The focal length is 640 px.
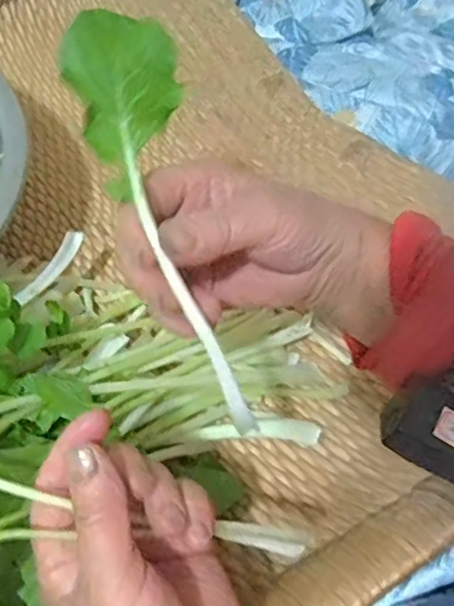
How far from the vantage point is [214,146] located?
1.828 ft

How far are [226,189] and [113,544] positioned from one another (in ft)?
0.52

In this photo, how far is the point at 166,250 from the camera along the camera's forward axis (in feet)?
0.87

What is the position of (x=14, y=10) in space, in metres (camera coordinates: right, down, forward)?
(-0.213, -0.294, 0.604)

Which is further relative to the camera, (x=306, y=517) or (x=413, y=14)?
(x=413, y=14)

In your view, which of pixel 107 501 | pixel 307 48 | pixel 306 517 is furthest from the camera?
pixel 307 48

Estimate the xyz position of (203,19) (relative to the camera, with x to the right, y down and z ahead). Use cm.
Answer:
(-2.2, -27.5, 60.2)

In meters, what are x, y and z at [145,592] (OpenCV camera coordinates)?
(-0.030, 0.102, 0.237)

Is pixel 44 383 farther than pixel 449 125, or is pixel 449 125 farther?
pixel 449 125

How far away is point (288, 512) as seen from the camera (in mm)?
392

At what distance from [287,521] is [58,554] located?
0.539 ft

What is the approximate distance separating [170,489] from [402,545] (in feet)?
0.41

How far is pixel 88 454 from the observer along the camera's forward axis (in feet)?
0.84

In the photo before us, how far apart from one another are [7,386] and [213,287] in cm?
12.4

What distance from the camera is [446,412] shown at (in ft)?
0.97

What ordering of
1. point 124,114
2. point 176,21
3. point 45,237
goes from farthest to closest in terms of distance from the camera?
point 176,21, point 45,237, point 124,114

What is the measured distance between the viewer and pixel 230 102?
57.6 cm

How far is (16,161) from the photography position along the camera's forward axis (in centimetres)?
41.3

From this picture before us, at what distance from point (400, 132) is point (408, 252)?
1.066 feet

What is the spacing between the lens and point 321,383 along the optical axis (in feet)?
1.45

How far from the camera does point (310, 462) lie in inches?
16.30

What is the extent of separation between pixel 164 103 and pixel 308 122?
0.970ft
